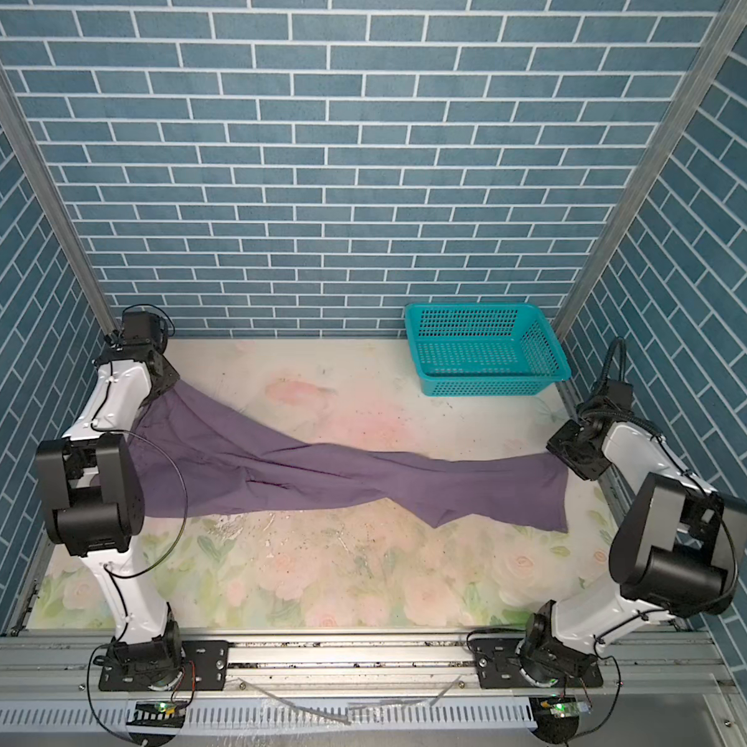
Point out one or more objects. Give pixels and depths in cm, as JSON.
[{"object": "teal plastic basket", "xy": [453, 350], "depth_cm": 121.6}, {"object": "aluminium base rail", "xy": [676, 696], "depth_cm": 77.3}]
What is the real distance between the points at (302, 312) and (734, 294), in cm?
84.7
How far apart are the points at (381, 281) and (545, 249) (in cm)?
38.1
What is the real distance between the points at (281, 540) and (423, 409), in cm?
45.1
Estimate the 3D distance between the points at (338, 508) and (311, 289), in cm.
53.9
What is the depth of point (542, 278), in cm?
112.2
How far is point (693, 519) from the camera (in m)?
0.501
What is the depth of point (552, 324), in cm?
123.6
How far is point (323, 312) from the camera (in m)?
1.199
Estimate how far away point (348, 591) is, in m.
0.833
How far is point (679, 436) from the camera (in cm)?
84.9
